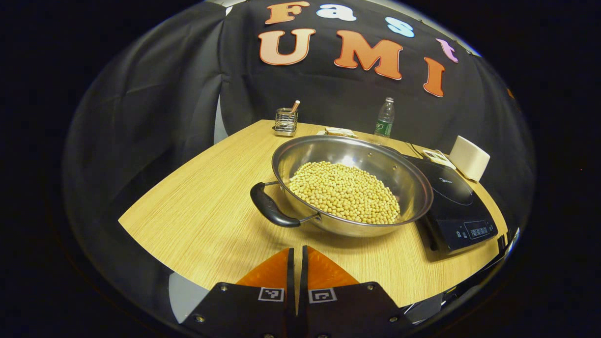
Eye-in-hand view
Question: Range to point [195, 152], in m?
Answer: 0.683

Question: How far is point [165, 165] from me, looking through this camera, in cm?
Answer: 53.9

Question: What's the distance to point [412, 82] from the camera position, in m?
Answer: 0.540

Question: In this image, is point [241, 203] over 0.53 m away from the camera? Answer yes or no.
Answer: no

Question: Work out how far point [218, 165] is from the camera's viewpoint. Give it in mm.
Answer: 332

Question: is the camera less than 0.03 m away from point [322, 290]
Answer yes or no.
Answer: no

